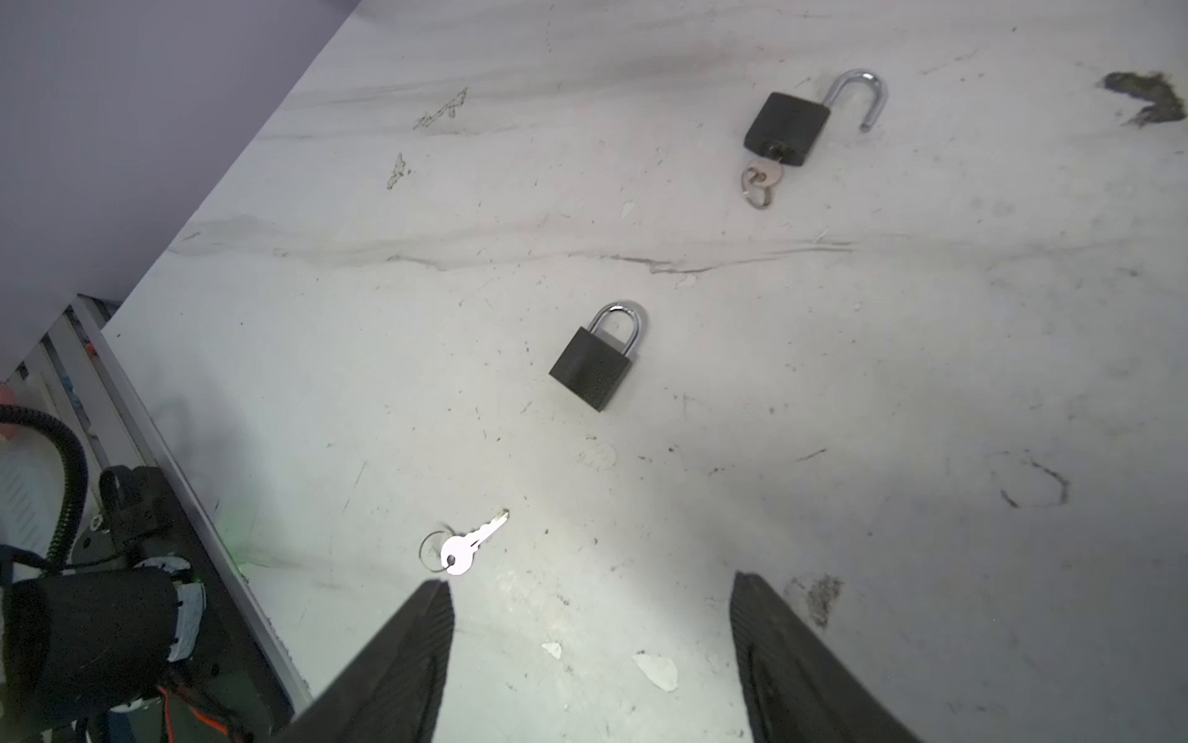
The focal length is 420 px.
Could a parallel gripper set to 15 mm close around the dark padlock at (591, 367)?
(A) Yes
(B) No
B
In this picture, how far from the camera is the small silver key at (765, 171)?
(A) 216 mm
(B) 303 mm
A
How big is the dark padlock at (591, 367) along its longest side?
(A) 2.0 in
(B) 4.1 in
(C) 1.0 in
A
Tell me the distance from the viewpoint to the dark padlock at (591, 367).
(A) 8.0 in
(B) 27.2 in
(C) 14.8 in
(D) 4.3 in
A
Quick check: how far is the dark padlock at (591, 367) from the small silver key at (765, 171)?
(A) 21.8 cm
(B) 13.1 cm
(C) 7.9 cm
B
